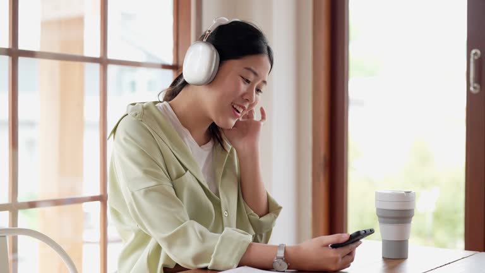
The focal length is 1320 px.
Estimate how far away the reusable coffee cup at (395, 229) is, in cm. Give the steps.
Edges: (395, 190), (395, 259)
Real span ≈ 14.4 cm
Apparent span = 259 − 190 = 69 px
Depth = focal length × real span / apparent span = 1320 × 14.4 / 69 = 275.5 cm
